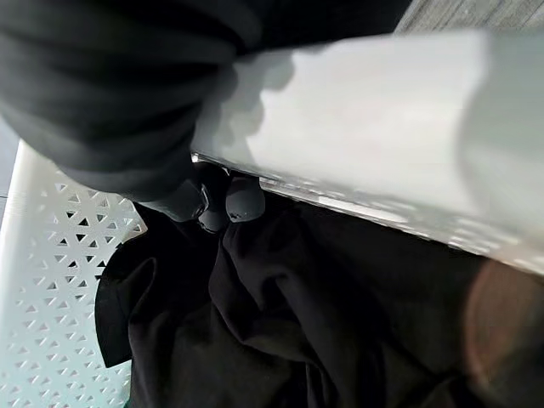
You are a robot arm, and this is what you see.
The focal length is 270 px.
Out of point (46, 257) and point (162, 184), closest to the camera is point (162, 184).
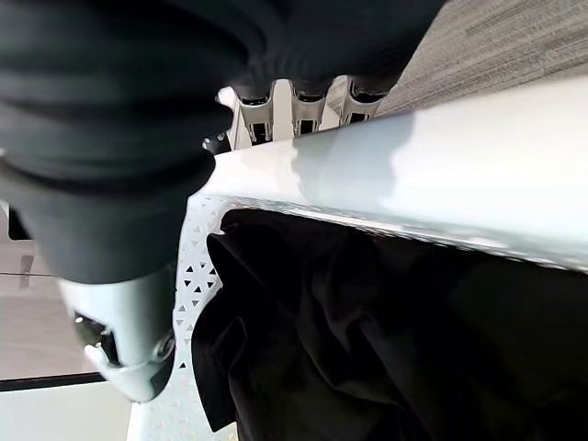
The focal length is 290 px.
Out of point (407, 267) and point (152, 331), closest to the camera is point (152, 331).
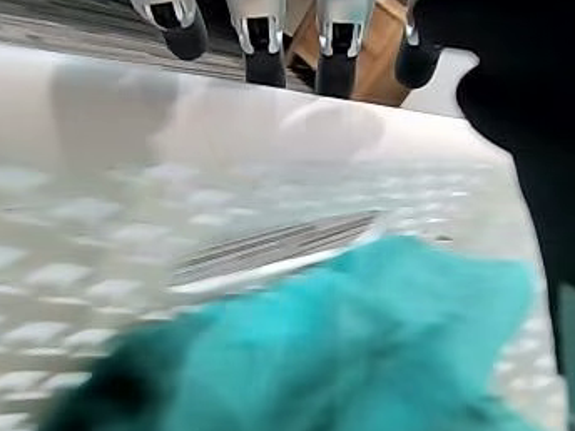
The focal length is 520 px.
Out of point (12, 425) and point (253, 121), closest to the camera is point (253, 121).
